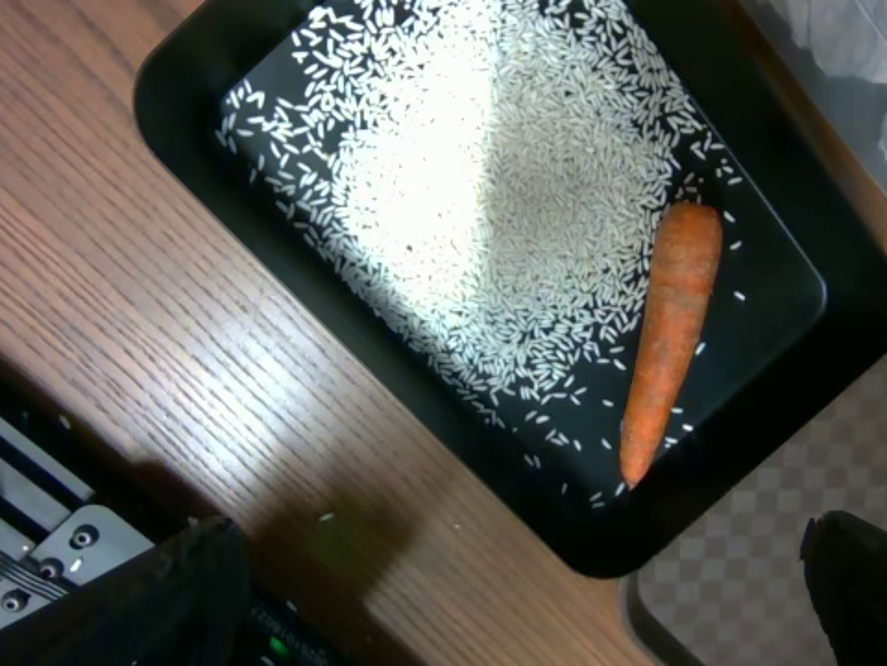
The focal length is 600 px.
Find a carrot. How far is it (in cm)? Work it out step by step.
Location: (688, 250)
Edges: (647, 469), (695, 204)
Size in the image = √((695 − 647)² + (469 − 204)²) = 269 px
True size ≈ 12.2 cm
Distance from the camera = focal length × true size / size in the image = 600 × 12.2 / 269 = 27.2 cm
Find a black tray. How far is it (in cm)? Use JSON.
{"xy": [799, 339], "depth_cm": 29.1}
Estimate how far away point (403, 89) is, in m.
0.25
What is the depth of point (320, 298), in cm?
24.9
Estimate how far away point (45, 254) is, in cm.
24.3
